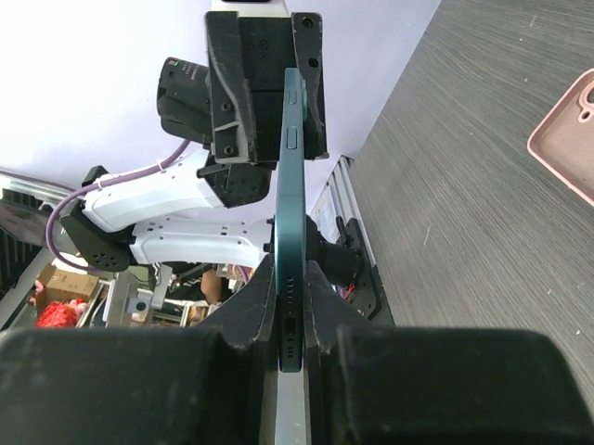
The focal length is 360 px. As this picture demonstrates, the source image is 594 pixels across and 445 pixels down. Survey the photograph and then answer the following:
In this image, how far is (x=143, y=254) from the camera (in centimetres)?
50.3

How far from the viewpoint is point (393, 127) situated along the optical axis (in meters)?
0.594

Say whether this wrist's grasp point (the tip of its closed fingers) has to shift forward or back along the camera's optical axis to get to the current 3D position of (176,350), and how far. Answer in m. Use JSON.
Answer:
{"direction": "back", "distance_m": 0.116}

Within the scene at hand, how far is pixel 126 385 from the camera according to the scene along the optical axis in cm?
3.0

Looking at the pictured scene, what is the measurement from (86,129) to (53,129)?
0.065 meters

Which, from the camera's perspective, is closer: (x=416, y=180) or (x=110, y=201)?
(x=110, y=201)

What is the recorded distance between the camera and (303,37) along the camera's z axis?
0.245 m

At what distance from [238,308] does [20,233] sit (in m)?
0.931

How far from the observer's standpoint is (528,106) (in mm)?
337

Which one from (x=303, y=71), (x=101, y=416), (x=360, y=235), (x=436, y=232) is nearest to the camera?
(x=101, y=416)

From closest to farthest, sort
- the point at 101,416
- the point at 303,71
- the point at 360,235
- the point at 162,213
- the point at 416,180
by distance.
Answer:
1. the point at 101,416
2. the point at 303,71
3. the point at 162,213
4. the point at 416,180
5. the point at 360,235

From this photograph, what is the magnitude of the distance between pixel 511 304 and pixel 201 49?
1.966ft

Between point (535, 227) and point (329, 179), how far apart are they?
1.833 ft

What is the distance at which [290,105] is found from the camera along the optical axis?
0.149m

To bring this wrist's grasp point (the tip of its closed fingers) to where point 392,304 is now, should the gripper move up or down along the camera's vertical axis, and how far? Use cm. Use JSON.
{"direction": "down", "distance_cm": 8.6}

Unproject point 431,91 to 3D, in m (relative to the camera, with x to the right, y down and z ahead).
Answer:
(0.189, -0.186, 0.514)

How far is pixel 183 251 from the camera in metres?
0.503

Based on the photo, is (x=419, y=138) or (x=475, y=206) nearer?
(x=475, y=206)

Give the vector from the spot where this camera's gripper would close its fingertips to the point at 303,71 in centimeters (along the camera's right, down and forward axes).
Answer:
(0.6, -11.7, 8.9)

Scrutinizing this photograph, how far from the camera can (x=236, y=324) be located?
0.079 m

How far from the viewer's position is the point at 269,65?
25.8cm

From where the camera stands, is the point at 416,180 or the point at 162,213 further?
the point at 416,180

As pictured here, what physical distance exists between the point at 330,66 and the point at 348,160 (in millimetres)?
203

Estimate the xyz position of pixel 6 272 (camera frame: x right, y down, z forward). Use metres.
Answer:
(-2.526, 0.432, 3.106)

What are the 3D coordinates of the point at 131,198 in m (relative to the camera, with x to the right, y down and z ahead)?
(-0.197, -0.028, 0.427)

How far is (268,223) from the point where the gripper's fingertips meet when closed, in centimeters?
37.9

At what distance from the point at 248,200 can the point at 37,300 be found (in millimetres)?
3094
